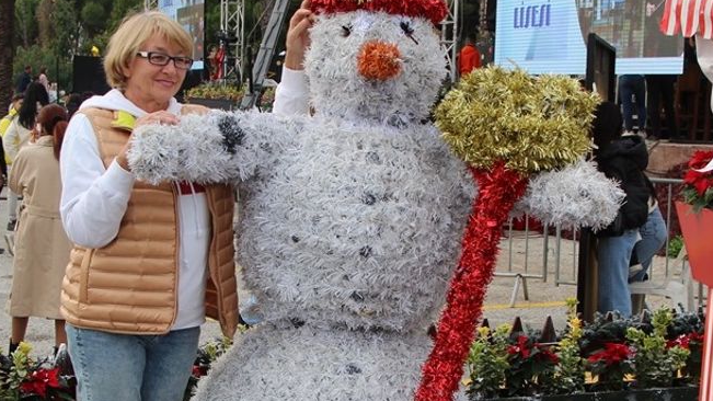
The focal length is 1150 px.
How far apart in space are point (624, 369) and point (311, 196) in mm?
3158

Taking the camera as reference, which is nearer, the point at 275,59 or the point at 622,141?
the point at 622,141

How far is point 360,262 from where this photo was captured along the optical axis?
3199 mm

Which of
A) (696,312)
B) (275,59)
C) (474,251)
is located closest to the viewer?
(474,251)

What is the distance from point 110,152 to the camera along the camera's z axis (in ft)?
10.8

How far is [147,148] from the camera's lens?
121 inches

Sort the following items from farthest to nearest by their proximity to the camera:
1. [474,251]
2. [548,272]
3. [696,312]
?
1. [548,272]
2. [696,312]
3. [474,251]

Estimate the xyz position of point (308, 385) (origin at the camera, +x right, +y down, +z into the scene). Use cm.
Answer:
(-14, 52, 322)

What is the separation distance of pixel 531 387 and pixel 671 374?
0.77 meters

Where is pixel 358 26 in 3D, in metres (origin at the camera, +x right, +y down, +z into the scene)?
(0.01, -0.49, 3.29)

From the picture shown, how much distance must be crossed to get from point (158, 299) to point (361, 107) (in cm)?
80

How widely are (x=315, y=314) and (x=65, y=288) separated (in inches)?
29.1

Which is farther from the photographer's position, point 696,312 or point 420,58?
point 696,312

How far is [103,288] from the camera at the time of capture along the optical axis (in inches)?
127

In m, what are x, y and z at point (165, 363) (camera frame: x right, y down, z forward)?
(-0.57, 0.48, 3.40)

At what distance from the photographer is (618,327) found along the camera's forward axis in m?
6.12

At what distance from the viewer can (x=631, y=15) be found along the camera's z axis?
13.3m

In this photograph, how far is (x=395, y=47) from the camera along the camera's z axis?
3245 mm

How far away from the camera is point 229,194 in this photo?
3.44 meters

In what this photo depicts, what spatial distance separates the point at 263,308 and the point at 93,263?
0.52m

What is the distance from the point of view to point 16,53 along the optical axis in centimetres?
6089

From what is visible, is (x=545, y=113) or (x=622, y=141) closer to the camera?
(x=545, y=113)

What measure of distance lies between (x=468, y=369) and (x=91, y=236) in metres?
3.02
